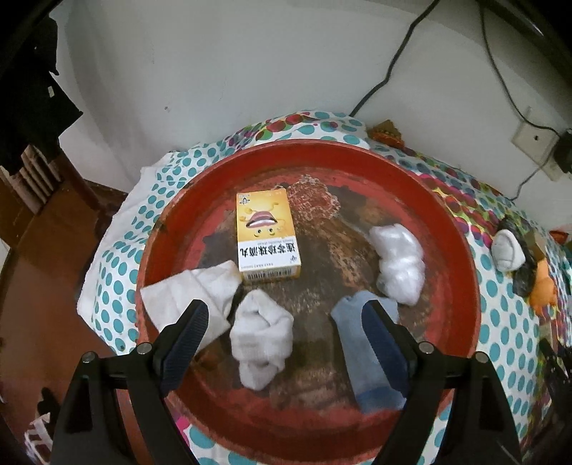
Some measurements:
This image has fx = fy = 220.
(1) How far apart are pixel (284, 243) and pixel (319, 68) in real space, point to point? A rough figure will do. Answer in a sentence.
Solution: A straight line from pixel (284, 243) to pixel (319, 68) would be 296mm long.
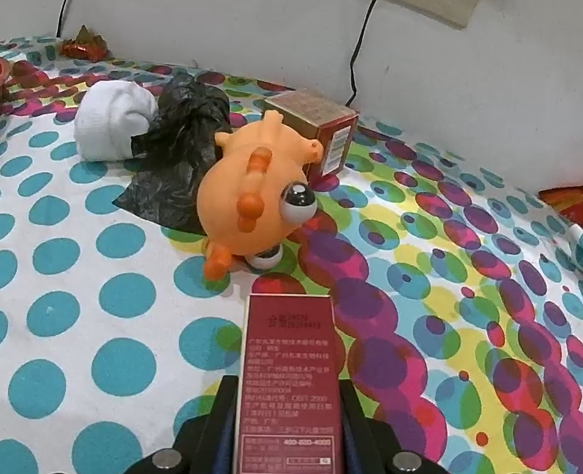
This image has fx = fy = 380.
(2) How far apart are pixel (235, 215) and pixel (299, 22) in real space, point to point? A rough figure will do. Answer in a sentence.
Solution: A straight line from pixel (235, 215) to pixel (299, 22) would be 255mm long.
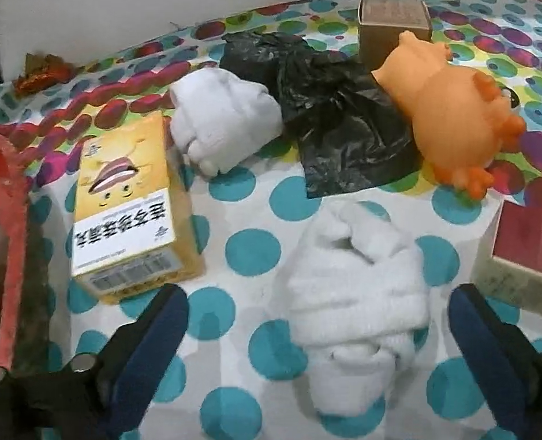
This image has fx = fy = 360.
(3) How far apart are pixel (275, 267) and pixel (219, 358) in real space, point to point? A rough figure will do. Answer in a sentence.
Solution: A straight line from pixel (275, 267) to pixel (219, 358) would be 46mm long.
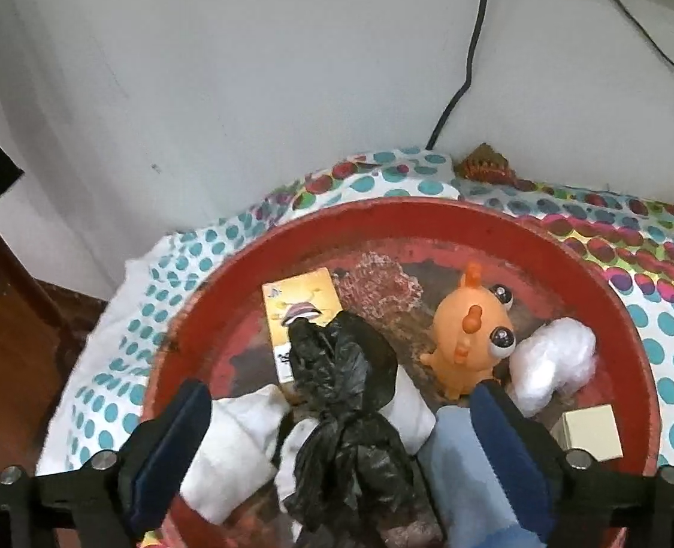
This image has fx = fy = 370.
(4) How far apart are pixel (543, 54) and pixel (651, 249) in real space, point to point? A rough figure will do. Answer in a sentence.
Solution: A straight line from pixel (543, 54) to pixel (651, 249) would be 223mm long.
